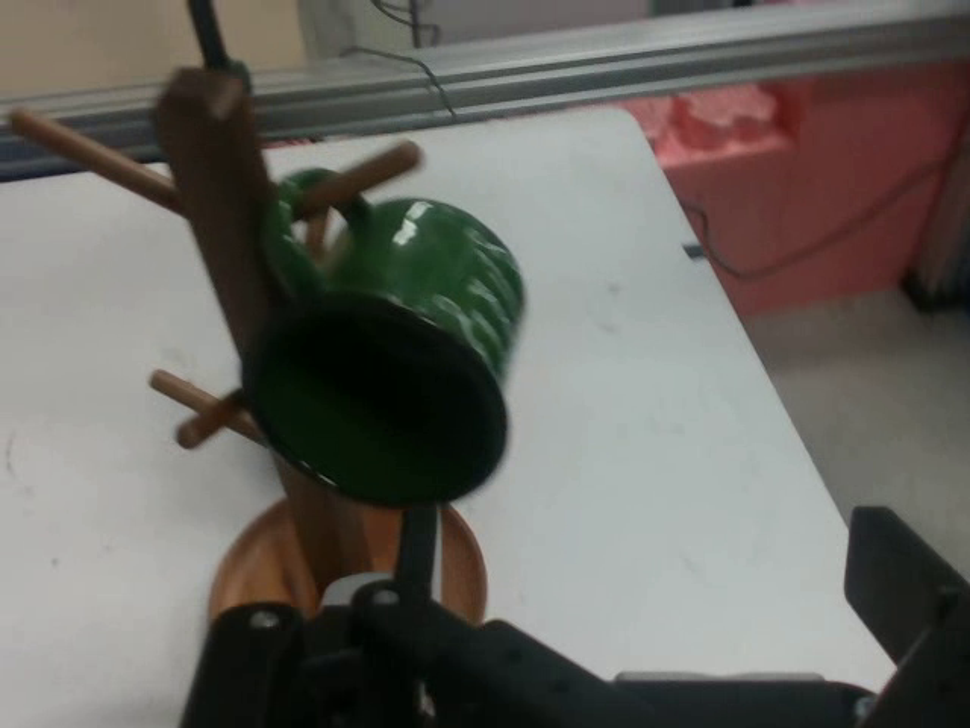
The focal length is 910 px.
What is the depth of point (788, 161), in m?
1.260
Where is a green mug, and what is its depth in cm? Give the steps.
Pixel: (372, 382)
Edge pixels: (359, 499), (403, 199)
Span in the image = sqrt((403 - 359)^2 + (499 - 199)^2) = 303 px
Actual span: about 10.8 cm
Depth = focal length * actual span / span in the image = 910 * 10.8 / 303 = 32.4 cm
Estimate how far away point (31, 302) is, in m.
0.697
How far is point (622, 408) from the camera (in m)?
0.602
